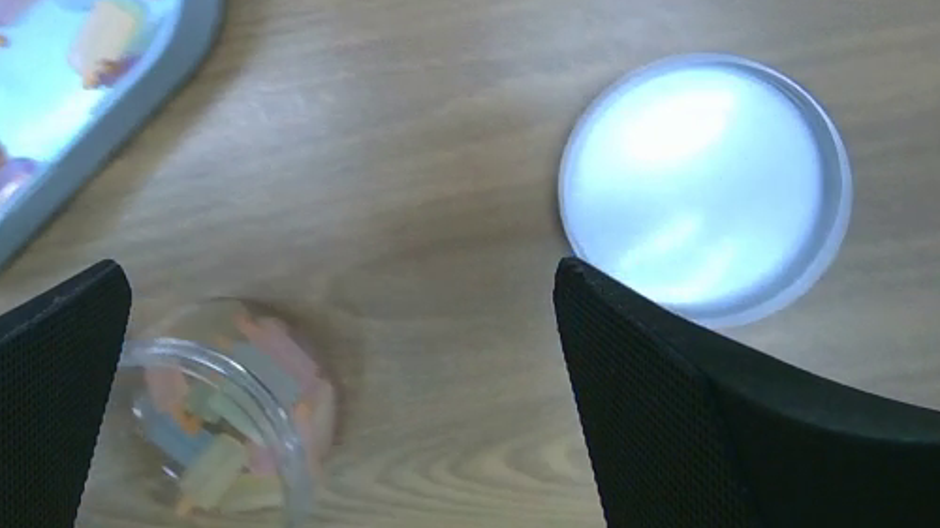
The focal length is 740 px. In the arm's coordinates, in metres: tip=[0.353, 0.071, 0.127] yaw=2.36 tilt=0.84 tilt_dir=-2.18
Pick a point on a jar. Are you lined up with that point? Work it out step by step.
Jar: at (220, 410)
Spot straight below the gripper: (408, 220)
Gap right in the picture ≈ -0.069 m
Gap up in the picture ≈ -0.070 m
Picture right, in the arm's axes = (cos(yaw), sin(yaw)) = (cos(2.36), sin(2.36)) = (-0.710, 0.704)
Picture up, in the arm's axes = (-sin(yaw), cos(yaw)) = (-0.704, -0.710)
Move = gap right × picture right + gap up × picture up = -0.069 × (-0.710, 0.704) + (-0.070) × (-0.704, -0.710) = (0.098, 0.001) m
New position = tip + move = (0.353, 0.071) + (0.098, 0.001) = (0.451, 0.072) m
Length of the move = √(0.098² + 0.001²) = 0.098 m
Lined up (within 0.02 m)? 0.098 ≥ 0.02, so no
